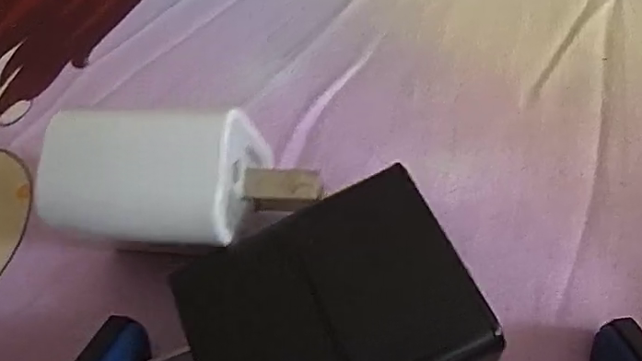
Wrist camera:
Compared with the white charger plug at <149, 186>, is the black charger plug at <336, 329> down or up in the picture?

down

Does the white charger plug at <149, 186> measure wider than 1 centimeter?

yes

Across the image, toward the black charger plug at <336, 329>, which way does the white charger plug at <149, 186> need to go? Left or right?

right

